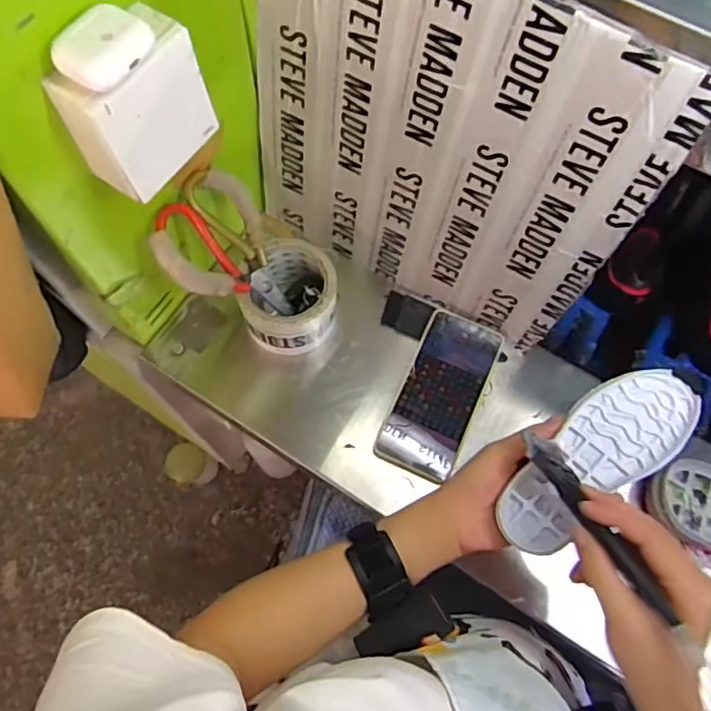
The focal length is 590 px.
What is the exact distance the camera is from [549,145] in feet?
1.41

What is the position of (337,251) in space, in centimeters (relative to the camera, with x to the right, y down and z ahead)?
(-2.0, -11.8, 66.9)

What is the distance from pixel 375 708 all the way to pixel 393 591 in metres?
0.17

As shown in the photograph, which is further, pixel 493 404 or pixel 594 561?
pixel 493 404

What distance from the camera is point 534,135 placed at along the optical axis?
43.0 centimetres

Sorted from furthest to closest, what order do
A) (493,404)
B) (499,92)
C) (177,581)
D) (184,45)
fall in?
(177,581), (493,404), (499,92), (184,45)

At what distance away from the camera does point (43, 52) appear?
34.1 centimetres

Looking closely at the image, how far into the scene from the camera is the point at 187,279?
1.713ft

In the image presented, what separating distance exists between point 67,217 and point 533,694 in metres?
0.45

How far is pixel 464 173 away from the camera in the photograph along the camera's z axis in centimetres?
48.9

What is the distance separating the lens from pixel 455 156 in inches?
19.00

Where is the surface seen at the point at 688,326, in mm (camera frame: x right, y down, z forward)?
(361, -32, 643)

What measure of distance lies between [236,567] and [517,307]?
92.5 centimetres

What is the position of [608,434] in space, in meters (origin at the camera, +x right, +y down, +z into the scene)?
(0.195, 0.061, 0.457)

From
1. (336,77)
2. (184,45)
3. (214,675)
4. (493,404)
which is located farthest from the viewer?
(493,404)

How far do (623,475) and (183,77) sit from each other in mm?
422

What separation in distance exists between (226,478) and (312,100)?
95.4cm

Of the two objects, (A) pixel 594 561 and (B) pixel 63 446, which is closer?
(A) pixel 594 561

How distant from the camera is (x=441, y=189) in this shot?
1.691 ft

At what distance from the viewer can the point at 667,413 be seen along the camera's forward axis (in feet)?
1.48

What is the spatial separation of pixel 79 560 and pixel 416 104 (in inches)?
45.76

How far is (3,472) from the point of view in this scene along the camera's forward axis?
4.261ft

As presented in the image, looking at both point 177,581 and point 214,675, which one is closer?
point 214,675
